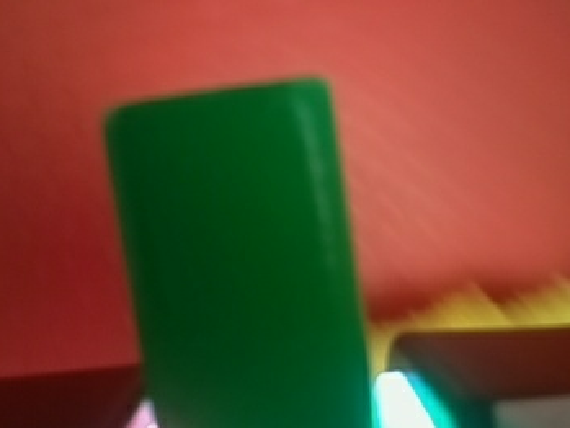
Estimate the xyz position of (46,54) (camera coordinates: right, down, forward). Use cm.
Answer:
(-4.9, -3.3, 10.9)

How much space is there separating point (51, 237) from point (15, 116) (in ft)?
0.086

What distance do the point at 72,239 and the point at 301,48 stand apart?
6.3cm

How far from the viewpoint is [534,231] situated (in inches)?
4.95

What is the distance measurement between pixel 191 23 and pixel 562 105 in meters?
0.086

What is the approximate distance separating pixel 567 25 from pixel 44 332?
13.6cm

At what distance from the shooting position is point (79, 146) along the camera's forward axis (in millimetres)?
112

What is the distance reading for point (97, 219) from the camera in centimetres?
11.4

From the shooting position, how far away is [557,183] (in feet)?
0.410

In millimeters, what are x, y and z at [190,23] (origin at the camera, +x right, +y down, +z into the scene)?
(-20, -40, 112)

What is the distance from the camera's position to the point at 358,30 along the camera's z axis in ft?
0.380

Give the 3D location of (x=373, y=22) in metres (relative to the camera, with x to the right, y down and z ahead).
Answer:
(0.019, -0.042, 0.116)

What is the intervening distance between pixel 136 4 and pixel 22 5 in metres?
0.023

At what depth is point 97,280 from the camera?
0.115 meters

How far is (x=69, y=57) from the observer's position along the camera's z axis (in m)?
0.110

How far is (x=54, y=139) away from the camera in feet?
0.365

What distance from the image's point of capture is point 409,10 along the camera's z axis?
11.7 cm

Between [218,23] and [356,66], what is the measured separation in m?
0.031
